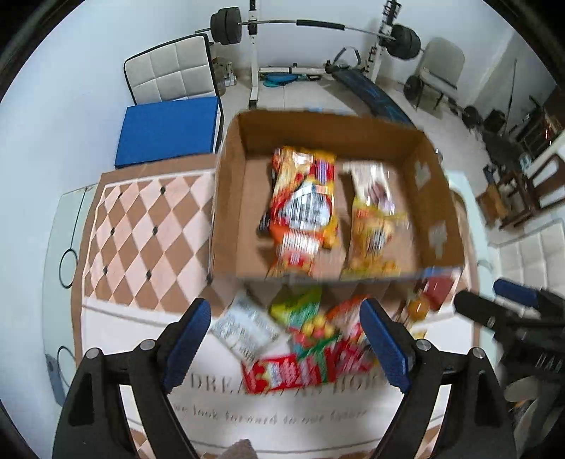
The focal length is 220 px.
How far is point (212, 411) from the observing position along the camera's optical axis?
229mm

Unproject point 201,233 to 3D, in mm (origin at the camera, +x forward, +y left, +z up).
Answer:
(331, 134, 8)

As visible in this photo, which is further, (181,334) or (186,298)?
(186,298)

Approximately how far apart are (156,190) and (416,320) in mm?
508

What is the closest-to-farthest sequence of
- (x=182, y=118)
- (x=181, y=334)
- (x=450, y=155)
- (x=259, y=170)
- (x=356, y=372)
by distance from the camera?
(x=181, y=334)
(x=356, y=372)
(x=259, y=170)
(x=182, y=118)
(x=450, y=155)

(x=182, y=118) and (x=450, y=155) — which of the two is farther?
(x=450, y=155)

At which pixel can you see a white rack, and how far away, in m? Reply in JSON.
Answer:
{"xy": [253, 63], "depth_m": 1.348}

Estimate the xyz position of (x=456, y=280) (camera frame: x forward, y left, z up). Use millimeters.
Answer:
(283, -295, -72)

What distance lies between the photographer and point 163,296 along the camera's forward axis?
0.296 metres

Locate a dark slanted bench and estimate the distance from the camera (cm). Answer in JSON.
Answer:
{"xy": [374, 95], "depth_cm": 131.3}

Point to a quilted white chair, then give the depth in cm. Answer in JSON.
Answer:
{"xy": [169, 71], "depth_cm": 64.7}

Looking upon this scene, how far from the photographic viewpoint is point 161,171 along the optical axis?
1.219ft

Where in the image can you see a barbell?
(320, 24)

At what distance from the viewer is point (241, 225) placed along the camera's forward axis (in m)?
0.328

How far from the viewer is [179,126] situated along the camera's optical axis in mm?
675

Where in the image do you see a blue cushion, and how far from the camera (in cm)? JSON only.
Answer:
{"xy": [165, 130], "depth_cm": 66.9}

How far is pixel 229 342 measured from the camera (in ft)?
0.903

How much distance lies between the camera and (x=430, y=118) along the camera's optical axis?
4.984 feet

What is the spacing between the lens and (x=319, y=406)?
9.55 inches

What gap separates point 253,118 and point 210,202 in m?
0.155

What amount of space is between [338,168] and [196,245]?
0.273 meters

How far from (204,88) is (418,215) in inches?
38.79
